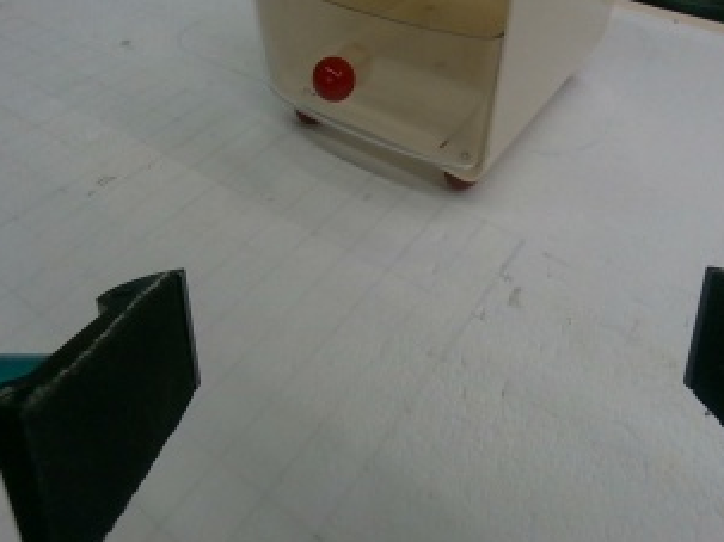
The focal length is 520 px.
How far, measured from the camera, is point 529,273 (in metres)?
0.209

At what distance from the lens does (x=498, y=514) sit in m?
0.150

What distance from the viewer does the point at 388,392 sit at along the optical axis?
6.96 inches

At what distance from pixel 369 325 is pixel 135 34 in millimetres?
285

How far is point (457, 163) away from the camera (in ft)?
0.713

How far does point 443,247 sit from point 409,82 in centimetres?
6.8

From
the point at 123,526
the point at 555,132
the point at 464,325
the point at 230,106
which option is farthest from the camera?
the point at 230,106

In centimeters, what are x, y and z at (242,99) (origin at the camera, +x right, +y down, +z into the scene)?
(-6.8, -9.8, 29.7)

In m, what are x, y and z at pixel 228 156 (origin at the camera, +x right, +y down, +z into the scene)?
(-0.067, -0.058, 0.263)

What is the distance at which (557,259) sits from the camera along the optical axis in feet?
0.702

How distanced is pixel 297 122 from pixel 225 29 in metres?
0.127

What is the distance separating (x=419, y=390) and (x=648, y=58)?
281 millimetres

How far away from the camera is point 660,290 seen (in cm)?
20.2

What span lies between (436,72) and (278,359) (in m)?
0.121

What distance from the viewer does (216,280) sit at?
211 millimetres

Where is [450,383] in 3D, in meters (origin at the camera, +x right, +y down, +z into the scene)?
(0.031, 0.039, 0.178)

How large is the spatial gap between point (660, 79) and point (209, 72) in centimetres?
27.4

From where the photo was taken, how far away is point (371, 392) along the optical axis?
0.581ft

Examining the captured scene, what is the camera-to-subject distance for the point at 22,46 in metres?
0.346

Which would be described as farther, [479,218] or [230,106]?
[230,106]

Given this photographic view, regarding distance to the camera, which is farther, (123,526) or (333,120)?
(333,120)

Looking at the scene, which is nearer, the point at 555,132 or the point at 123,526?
the point at 123,526

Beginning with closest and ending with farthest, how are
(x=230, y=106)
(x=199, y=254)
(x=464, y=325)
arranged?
(x=464, y=325)
(x=199, y=254)
(x=230, y=106)
